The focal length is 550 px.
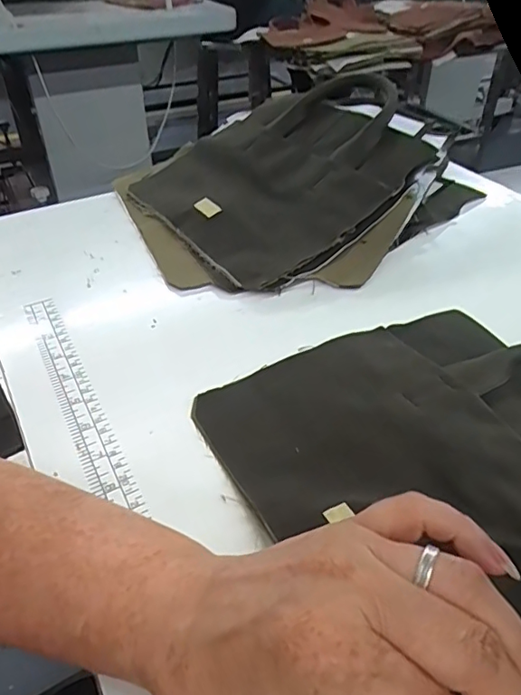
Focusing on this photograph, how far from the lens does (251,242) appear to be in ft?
1.540

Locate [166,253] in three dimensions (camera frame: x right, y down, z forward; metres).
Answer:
(-0.085, -0.085, 0.495)

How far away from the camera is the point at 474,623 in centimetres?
16.2

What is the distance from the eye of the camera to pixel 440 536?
0.195 metres

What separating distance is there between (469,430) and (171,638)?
0.205 meters

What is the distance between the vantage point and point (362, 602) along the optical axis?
165 mm

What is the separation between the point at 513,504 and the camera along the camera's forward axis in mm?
282

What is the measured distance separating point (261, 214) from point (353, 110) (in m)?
0.153

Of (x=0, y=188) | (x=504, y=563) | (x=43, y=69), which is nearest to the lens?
(x=504, y=563)

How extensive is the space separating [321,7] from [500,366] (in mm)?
1987

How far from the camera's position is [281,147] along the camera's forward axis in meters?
0.567

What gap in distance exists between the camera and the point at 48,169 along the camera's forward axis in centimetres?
221.0

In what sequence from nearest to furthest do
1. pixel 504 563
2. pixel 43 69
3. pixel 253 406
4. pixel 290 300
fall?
pixel 504 563
pixel 253 406
pixel 290 300
pixel 43 69

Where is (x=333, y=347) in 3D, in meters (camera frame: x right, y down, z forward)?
(0.051, 0.000, 0.381)

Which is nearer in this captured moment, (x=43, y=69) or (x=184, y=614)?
(x=184, y=614)

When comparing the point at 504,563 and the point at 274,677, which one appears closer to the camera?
the point at 274,677

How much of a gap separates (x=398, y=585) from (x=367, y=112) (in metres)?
0.471

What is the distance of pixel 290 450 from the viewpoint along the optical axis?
1.043 feet

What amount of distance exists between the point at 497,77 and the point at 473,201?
1862 millimetres

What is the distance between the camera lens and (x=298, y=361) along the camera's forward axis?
372 mm

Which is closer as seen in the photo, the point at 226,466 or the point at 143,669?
the point at 143,669

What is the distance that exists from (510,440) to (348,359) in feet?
0.364

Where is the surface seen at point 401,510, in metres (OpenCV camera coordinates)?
(0.052, 0.060, 0.200)
